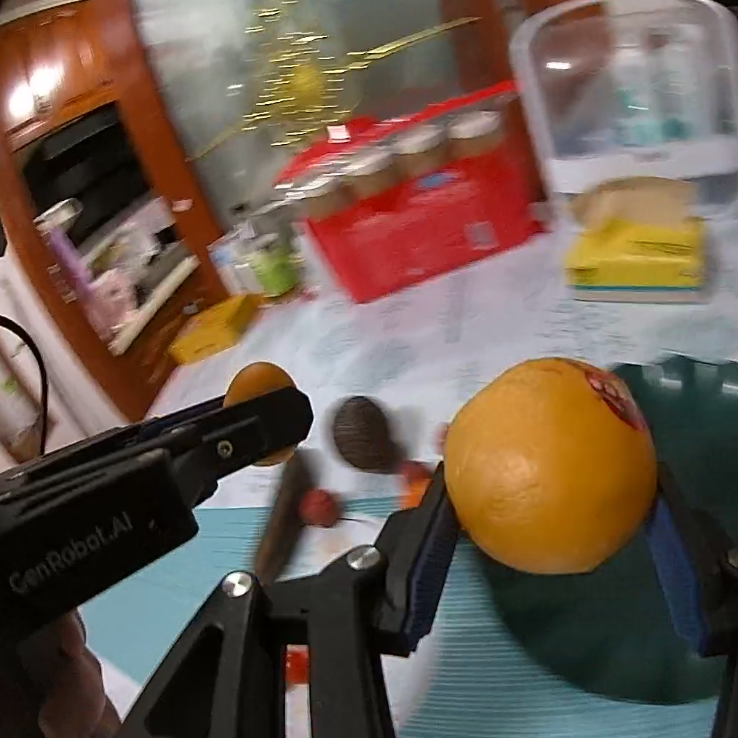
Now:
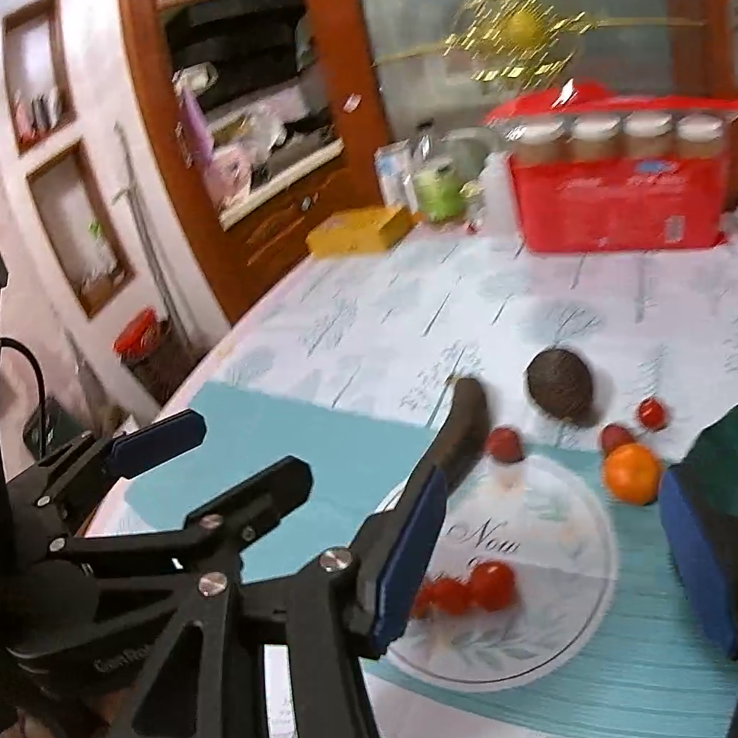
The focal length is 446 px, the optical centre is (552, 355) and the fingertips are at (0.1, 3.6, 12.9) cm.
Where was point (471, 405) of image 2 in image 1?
[293, 476]
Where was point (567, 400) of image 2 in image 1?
[364, 449]
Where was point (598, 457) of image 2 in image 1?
[408, 499]
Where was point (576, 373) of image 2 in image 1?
[365, 418]
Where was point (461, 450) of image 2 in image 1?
[287, 522]
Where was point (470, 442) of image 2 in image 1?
[293, 513]
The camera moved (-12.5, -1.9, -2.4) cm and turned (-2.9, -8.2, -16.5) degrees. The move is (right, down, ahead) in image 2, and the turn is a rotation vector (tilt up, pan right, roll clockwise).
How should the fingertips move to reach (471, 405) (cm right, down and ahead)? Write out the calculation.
Match in image 1: (293, 476)
Lens distortion: too large to triangulate
Depth ≈ 38.3 cm
Right of the camera = (x − centre x) × depth / focal length = (471 − 552) × 38.3 / 446 = -7.0 cm
Down from the camera = (y − centre y) × depth / focal length = (405 − 355) × 38.3 / 446 = 4.3 cm
Offset = (right, down, depth) − fingertips = (-7.0, 4.3, 38.3) − (0.1, 3.6, 12.9) = (-7.1, 0.7, 25.4) cm
Would the fingertips close on that exact spot? no
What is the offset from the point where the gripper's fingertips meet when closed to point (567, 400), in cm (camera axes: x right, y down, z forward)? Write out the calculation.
Match in image 1: (364, 449)
Lens distortion: too large to triangulate
Depth ≈ 36.5 cm
Right of the camera = (x − centre x) × depth / focal length = (567 − 552) × 36.5 / 446 = 1.2 cm
Down from the camera = (y − centre y) × depth / focal length = (400 − 355) × 36.5 / 446 = 3.7 cm
Offset = (right, down, depth) − fingertips = (1.2, 3.7, 36.5) − (0.1, 3.6, 12.9) = (1.1, 0.1, 23.6) cm
Would the fingertips close on that exact spot? no
